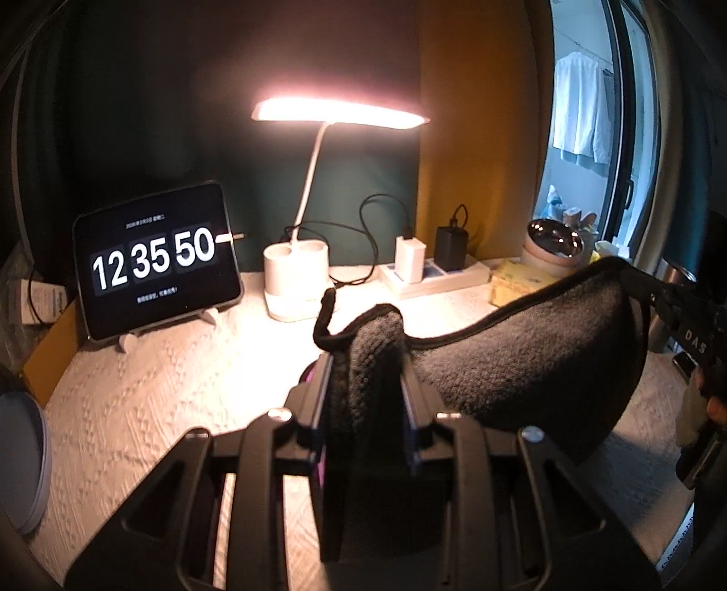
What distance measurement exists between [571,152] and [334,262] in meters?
1.85

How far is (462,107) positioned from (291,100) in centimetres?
32.2

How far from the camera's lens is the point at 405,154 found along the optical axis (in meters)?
0.38

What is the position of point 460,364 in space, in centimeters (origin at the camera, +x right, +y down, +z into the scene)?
(4.9, 3.4, 12.7)

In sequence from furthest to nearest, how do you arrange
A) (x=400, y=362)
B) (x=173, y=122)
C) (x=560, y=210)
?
(x=560, y=210), (x=173, y=122), (x=400, y=362)

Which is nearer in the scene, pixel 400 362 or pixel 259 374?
pixel 400 362

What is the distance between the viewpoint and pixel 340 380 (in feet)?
0.35

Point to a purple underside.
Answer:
(321, 463)

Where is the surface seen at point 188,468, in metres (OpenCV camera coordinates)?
(-0.045, 0.045, 0.051)

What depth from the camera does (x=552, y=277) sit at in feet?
1.23

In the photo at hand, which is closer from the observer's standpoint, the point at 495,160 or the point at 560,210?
the point at 495,160

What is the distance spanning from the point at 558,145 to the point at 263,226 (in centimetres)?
195.4

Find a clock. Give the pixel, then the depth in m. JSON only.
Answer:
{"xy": [156, 263], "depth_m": 0.296}

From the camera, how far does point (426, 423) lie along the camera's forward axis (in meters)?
0.07

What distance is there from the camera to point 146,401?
0.21 m

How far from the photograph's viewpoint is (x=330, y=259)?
44.6 centimetres

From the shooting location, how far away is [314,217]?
0.40m

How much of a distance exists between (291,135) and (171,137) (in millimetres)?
180

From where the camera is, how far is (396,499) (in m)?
0.10
